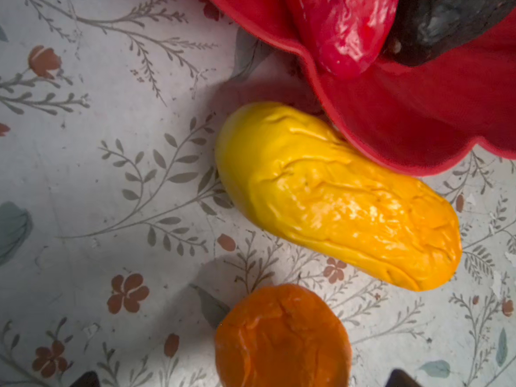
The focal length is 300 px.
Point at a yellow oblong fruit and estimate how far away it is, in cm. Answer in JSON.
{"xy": [299, 180], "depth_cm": 10.6}
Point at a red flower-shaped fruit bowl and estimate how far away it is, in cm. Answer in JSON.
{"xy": [490, 95], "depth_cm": 15.6}
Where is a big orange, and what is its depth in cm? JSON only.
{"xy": [281, 337], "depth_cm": 10.9}
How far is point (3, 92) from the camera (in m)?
0.11
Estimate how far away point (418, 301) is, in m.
0.18
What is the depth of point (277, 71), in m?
0.15
